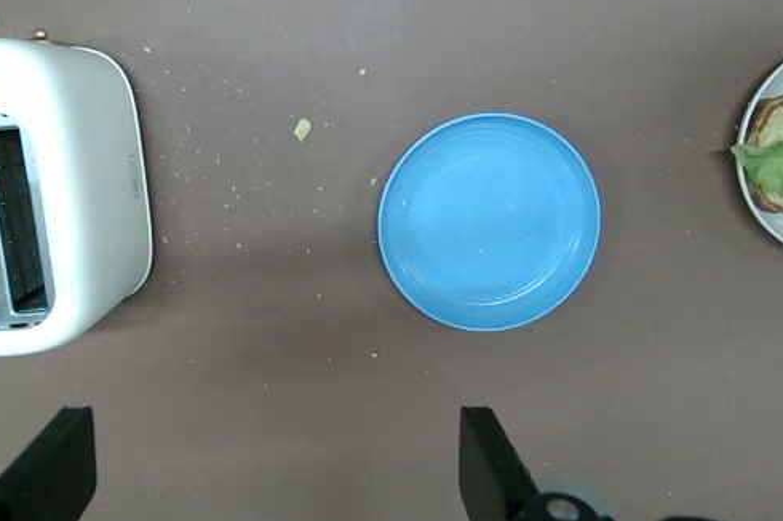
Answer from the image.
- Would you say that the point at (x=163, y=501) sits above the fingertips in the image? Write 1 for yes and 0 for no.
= 0
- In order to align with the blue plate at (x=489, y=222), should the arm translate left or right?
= right
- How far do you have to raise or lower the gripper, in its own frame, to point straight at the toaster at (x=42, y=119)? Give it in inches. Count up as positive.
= +3.3
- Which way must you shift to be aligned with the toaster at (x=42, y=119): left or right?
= left
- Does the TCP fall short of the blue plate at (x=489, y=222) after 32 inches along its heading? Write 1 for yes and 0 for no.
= 0
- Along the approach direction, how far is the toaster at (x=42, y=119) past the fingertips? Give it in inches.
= 10.0
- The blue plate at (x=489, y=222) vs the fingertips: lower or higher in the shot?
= higher
